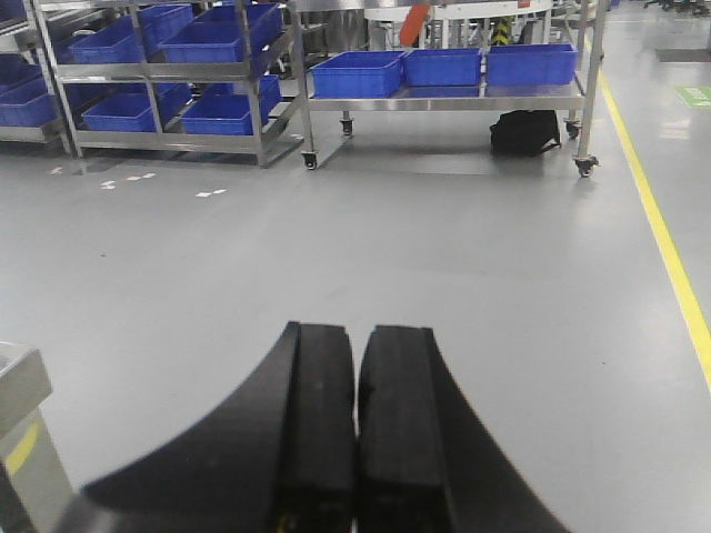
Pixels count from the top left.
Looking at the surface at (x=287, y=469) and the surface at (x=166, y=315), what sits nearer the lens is the surface at (x=287, y=469).
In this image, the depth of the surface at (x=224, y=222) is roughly 251 centimetres.
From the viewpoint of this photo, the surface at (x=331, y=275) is 202 centimetres away.
